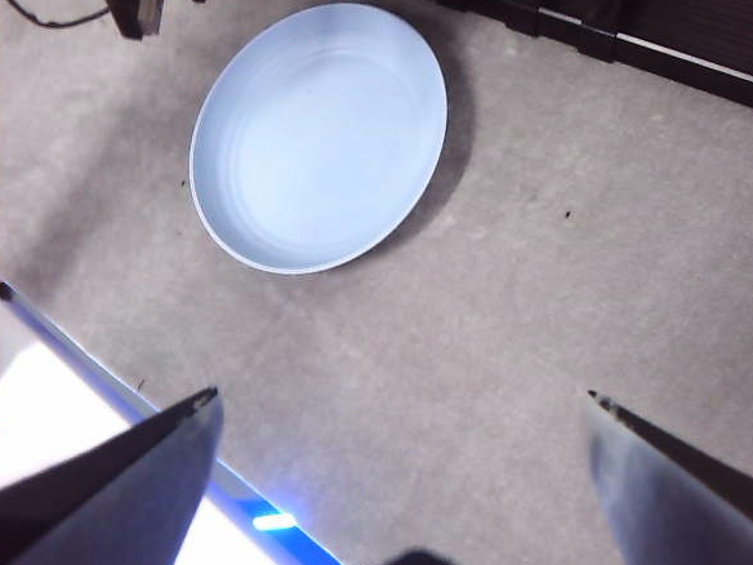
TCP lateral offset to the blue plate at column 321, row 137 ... Left 6.5cm.
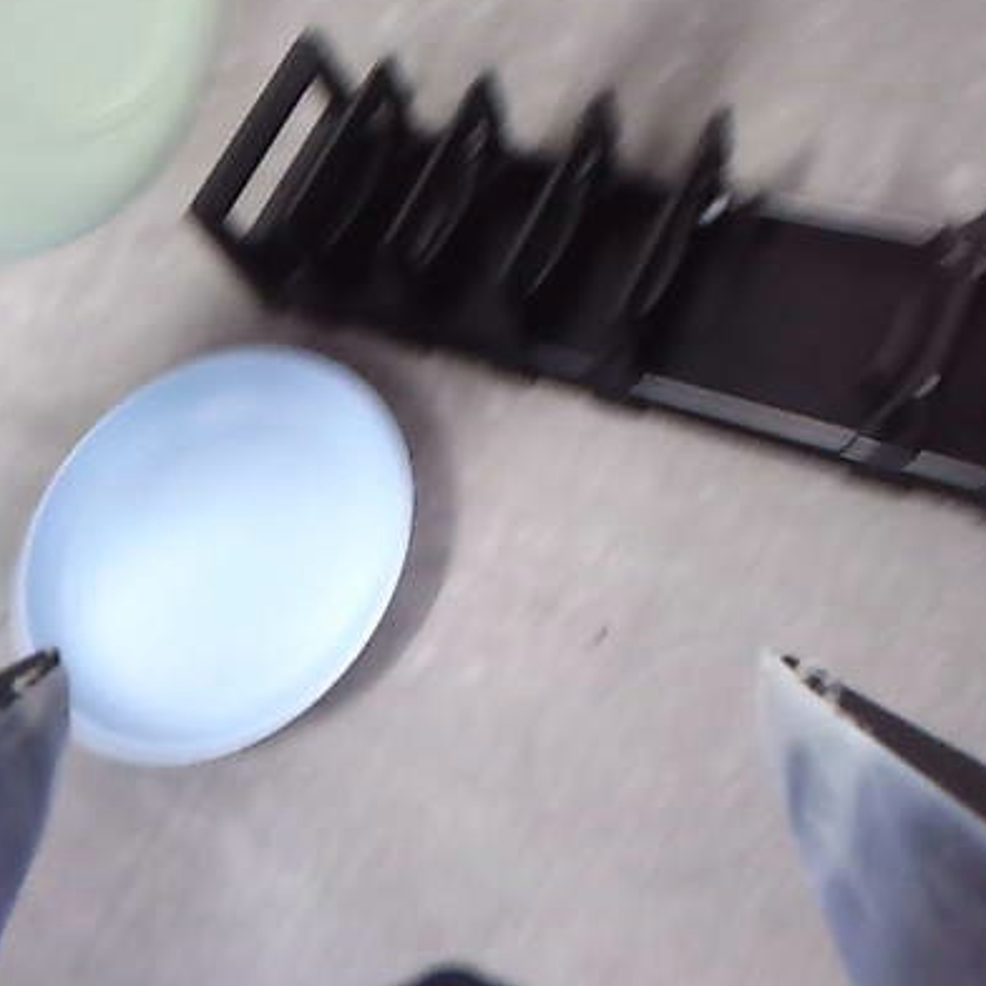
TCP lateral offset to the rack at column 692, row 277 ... Right 11.5cm.
